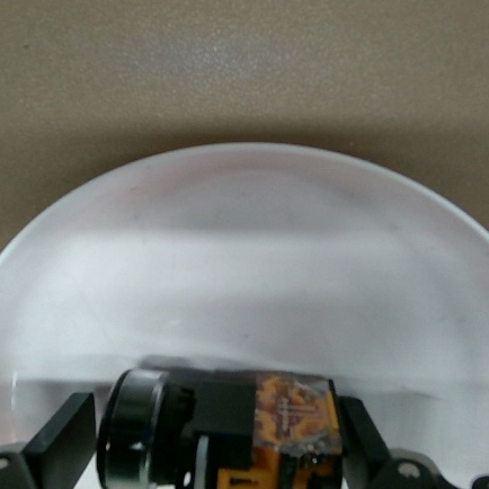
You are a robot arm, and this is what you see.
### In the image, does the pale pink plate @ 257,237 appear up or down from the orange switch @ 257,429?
up

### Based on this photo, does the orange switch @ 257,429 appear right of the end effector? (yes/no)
Yes.

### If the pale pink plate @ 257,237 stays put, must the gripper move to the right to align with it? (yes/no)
Yes.

